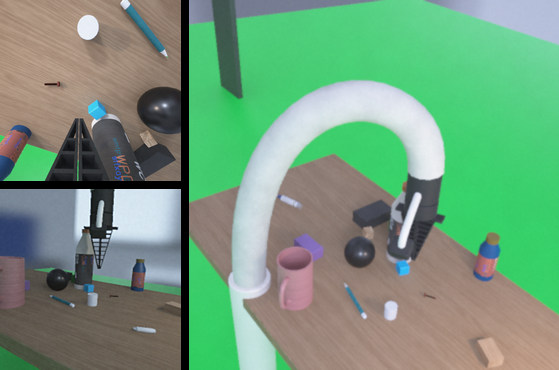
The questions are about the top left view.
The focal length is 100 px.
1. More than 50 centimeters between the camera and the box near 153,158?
no
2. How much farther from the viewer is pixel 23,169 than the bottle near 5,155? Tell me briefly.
by 149.3 centimeters
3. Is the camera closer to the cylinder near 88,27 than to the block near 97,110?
yes
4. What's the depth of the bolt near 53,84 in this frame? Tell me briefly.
Looks like 18.1 centimeters.
